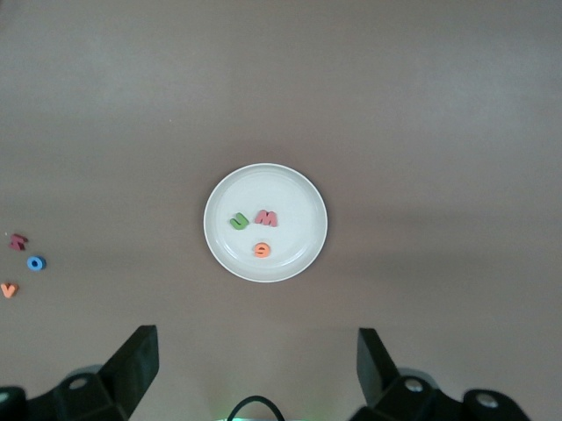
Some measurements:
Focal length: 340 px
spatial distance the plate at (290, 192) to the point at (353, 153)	12.0 centimeters
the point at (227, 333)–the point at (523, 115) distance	62.2 centimeters
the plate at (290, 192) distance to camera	55.6 centimeters
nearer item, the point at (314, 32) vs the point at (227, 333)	the point at (314, 32)
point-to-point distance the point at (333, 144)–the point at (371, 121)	7.0 centimeters
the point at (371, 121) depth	53.8 centimeters
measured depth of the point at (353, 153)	54.9 centimeters
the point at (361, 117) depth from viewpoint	53.6 centimeters
